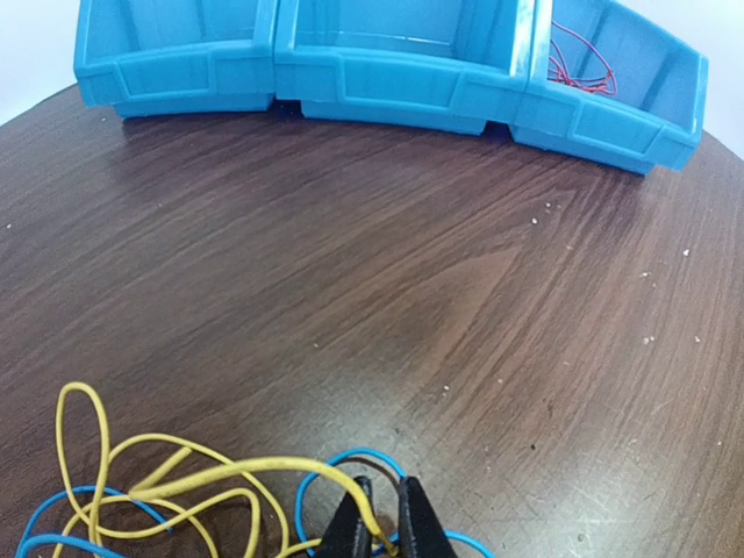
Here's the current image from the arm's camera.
What translation, sideways and vertical only, points the jaws at the blue bin at (407, 63), in metres? Answer: 0.012 m to the right and 0.124 m up should do it.
How far does the hand need to go straight ahead to be even with the blue bin at (407, 63), in metres? Answer: Around 0.175 m forward.
